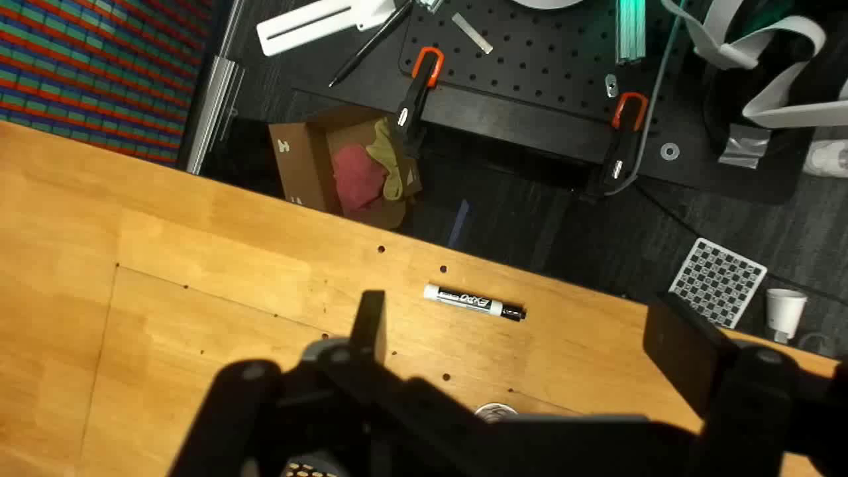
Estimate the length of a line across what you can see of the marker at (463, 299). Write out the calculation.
Real size ≈ 12.0 cm
Endpoints: (425, 290), (525, 315)
Size in pixels = √((525 - 425)² + (315 - 290)²) = 103 px
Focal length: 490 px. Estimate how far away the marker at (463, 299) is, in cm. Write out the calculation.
Distance = focal length × real size / size in pixels = 490 × 12.0 / 103 = 57.1 cm
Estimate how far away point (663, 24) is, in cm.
51.3
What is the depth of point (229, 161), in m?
1.494
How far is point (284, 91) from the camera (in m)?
1.513
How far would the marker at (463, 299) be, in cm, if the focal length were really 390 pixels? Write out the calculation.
Distance = focal length × real size / size in pixels = 390 × 12.0 / 103 = 45.4 cm
